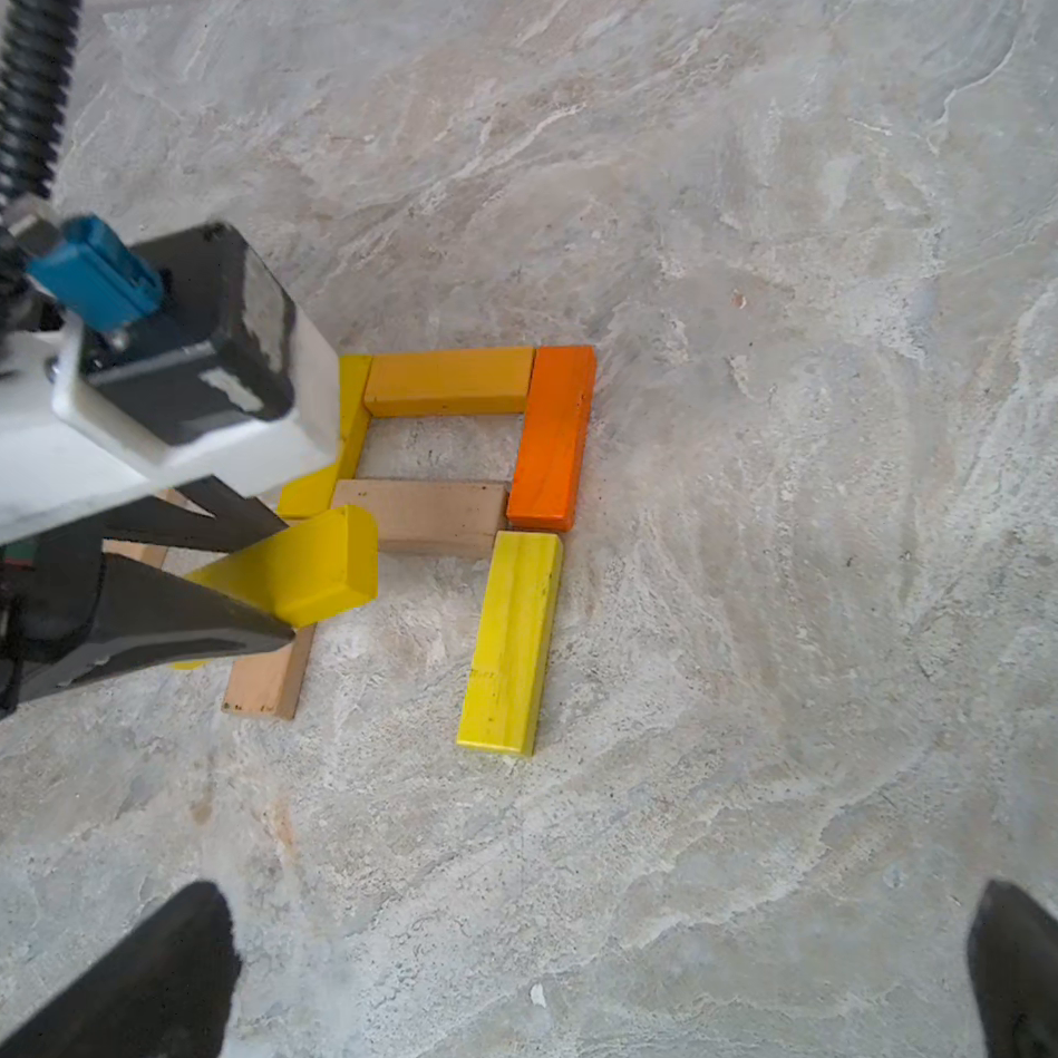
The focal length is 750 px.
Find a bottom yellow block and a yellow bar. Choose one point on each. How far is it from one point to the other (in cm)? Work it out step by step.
Bottom yellow block: at (498, 722), depth ≈ 30.5 cm
Yellow bar: at (446, 379), depth ≈ 38.7 cm
Gap across the image ≈ 14.5 cm
Depth gap = 38.7 - 30.5 = 8.2 cm
Total distance = √(gap across the image² + depth gap²) = √(14.5² + 8.2²) = 16.7 cm
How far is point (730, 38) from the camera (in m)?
0.461
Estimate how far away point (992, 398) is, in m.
0.331
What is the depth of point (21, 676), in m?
0.179
